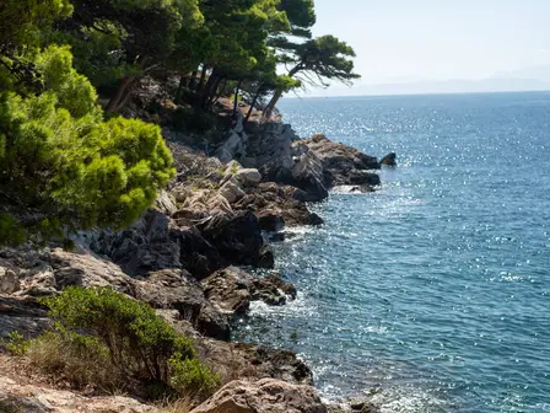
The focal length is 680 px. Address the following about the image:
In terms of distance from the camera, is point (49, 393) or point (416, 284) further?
point (416, 284)

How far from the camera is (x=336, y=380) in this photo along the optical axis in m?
21.8

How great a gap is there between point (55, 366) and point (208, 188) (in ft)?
90.6

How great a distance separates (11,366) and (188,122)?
40640 millimetres

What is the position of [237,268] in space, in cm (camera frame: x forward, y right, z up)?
(3085, -170, -281)

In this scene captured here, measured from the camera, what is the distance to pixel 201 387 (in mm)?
12706

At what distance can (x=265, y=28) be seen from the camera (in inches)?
2410

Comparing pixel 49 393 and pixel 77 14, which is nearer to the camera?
pixel 49 393

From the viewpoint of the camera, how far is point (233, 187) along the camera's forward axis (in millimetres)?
40194

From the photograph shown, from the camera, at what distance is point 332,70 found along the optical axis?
72594mm

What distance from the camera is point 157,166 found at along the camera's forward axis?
631 inches

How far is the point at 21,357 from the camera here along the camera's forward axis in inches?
485

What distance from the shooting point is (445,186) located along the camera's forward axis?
222ft

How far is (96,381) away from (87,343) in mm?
707

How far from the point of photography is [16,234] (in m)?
13.3

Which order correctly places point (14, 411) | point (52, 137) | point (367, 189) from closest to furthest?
1. point (14, 411)
2. point (52, 137)
3. point (367, 189)

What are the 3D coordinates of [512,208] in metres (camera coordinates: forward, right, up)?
(54.54, 18.77, -0.15)

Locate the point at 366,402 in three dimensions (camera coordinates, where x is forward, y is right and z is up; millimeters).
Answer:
(20044, 2673, -5728)

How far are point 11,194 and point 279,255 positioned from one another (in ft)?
79.5

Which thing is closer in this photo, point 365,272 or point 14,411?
point 14,411

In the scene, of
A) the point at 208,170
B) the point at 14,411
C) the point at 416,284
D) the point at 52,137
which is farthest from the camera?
the point at 208,170

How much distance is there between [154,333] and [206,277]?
692 inches

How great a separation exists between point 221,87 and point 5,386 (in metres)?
60.2
